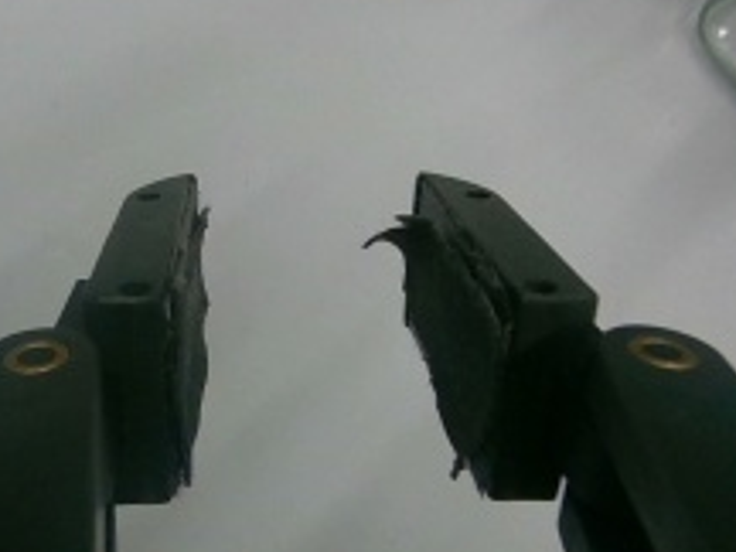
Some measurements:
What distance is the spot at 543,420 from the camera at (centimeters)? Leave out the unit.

8.4

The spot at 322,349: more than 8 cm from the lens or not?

yes

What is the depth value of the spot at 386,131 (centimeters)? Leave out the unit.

19.3

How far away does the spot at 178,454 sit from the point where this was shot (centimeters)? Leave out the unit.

8.0

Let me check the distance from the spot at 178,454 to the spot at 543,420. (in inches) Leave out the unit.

1.6

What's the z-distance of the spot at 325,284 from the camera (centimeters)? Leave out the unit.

17.4

